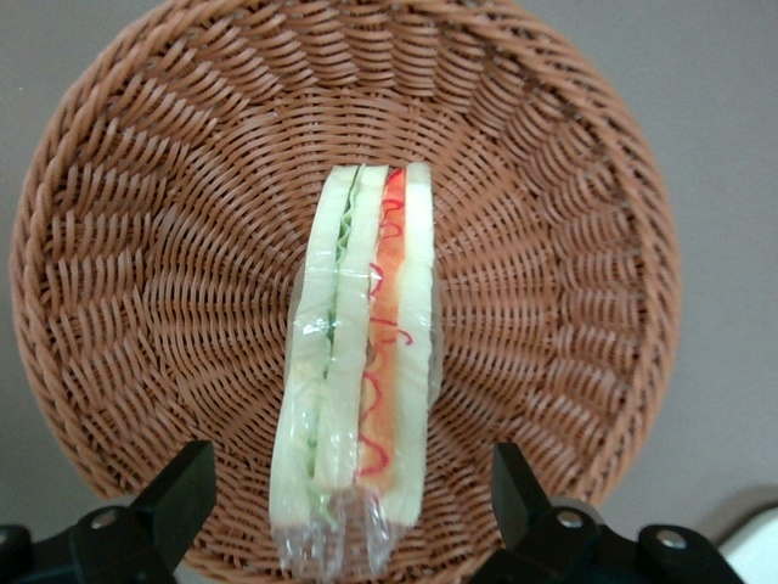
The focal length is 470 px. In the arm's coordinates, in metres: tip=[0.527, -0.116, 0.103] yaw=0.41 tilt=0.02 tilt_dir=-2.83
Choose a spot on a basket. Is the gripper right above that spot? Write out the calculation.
Basket: pixel (185, 157)
Spot straight below the gripper: (357, 449)
Gap right in the image ≈ -0.090 m
Gap up in the image ≈ 0.110 m
Image right, in the arm's axes = (cos(yaw), sin(yaw)) = (cos(0.41), sin(0.41)) = (0.917, 0.399)
Image up, in the arm's axes = (-sin(yaw), cos(yaw)) = (-0.399, 0.917)
Move = gap right × image right + gap up × image up = -0.090 × (0.917, 0.399) + 0.110 × (-0.399, 0.917) = (-0.126, 0.065) m
Target = tip + move = (0.527, -0.116) + (-0.126, 0.065) = (0.401, -0.051) m
Length of the move = √((-0.126)² + 0.065²) = 0.142 m
Lined up (within 0.02 m)? 0.142 ≥ 0.02, so no
